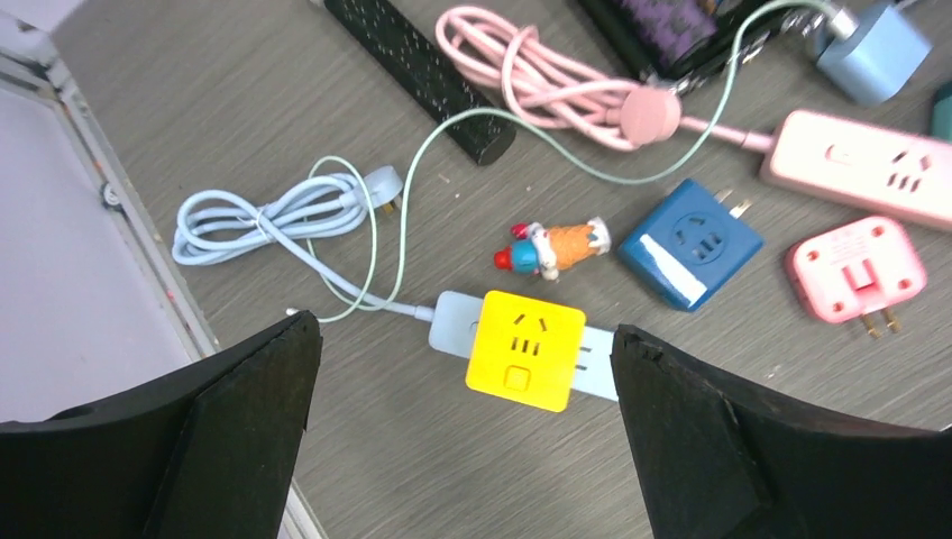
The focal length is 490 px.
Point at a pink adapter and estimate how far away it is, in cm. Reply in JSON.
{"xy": [854, 266], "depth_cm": 30.6}
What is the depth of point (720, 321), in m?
0.336
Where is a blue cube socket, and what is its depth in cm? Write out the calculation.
Pixel: (692, 244)
Endpoints: (650, 286), (727, 208)
Size in the image = √((727 − 650)² + (286 − 208)²) = 110 px
Actual size ≈ 6.3 cm
Distance from the camera = focal length × actual size ÷ size in the image = 490 × 6.3 ÷ 110 = 28.1 cm
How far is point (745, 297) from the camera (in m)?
0.333
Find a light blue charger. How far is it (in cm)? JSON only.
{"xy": [870, 62], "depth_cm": 29.3}
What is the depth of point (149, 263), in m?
0.491
